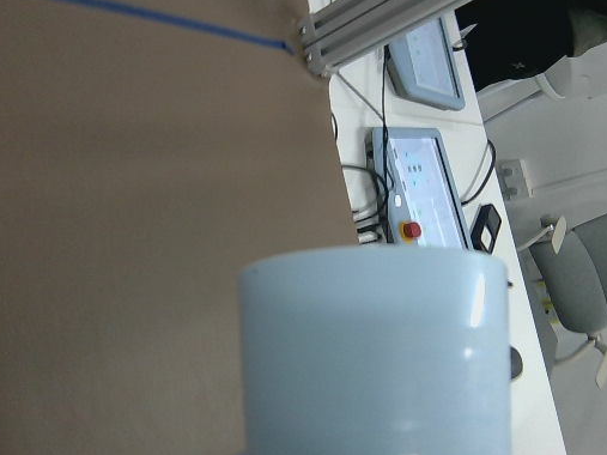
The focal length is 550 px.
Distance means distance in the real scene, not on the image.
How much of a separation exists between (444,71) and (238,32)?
637mm

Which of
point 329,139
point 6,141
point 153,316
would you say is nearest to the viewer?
point 6,141

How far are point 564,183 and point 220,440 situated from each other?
2.190 metres

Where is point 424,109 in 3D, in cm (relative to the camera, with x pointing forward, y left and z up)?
(104.5, -23.1, 22.6)

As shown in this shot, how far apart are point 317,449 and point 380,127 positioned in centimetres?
80.5

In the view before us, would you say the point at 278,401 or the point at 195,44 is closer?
the point at 278,401

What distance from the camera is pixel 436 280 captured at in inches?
3.80

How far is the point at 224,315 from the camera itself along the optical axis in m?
0.478

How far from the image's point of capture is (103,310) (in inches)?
15.87

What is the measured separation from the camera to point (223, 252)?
49.1 centimetres

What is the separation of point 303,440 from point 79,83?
15.71 inches

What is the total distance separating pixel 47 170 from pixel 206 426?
22.8 centimetres

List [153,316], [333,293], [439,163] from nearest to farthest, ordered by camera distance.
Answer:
1. [333,293]
2. [153,316]
3. [439,163]

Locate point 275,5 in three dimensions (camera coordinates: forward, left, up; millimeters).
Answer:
(620, 31, 250)

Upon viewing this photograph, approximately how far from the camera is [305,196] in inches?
23.05

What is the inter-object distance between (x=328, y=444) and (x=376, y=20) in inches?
21.07

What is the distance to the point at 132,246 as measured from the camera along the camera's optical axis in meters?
0.430

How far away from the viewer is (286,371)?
10.0 cm

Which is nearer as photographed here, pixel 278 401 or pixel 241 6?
pixel 278 401

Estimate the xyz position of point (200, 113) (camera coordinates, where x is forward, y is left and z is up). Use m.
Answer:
(0.507, 0.094, 0.104)

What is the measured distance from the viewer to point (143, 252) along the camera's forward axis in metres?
0.435

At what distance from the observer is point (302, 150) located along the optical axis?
597 mm

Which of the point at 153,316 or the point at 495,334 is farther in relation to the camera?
the point at 153,316
